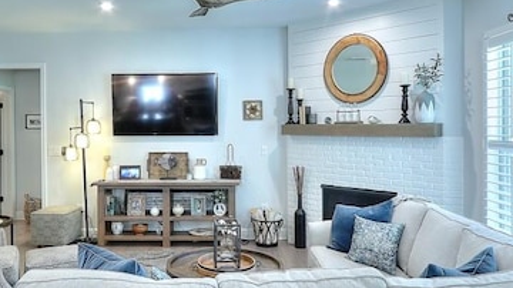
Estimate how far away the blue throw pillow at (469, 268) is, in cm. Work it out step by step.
Endpoints: (420, 276), (495, 255)
Real size ≈ 34.1 cm
Size in pixels = √((495 − 420)² + (276 − 255)²) = 78 px
Focal length ≈ 440 px
Distance = focal length × real size / size in pixels = 440 × 34.1 / 78 = 192.4 cm
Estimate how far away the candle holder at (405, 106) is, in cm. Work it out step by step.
Endpoints: (404, 83), (404, 123)
Real size ≈ 39.5 cm
Size in pixels = 123 − 83 = 40 px
Distance = focal length × real size / size in pixels = 440 × 39.5 / 40 = 434.5 cm
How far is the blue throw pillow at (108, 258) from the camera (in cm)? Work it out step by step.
Endpoints: (77, 262), (147, 271)
Real size ≈ 31.7 cm
Size in pixels = √((147 − 77)² + (271 − 262)²) = 71 px
Distance = focal length × real size / size in pixels = 440 × 31.7 / 71 = 196.5 cm
